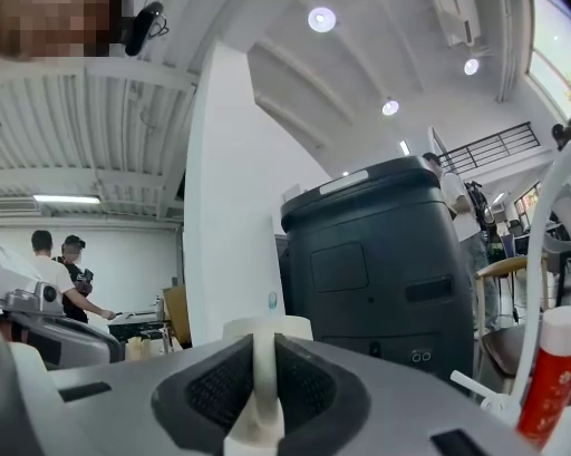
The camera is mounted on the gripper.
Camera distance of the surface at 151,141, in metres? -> 1.64
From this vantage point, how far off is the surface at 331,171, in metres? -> 6.14
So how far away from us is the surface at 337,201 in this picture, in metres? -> 0.46
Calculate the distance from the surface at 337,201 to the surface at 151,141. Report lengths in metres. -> 2.39
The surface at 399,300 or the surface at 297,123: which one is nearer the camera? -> surface at 399,300
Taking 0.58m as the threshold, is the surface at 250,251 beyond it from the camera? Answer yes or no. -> no
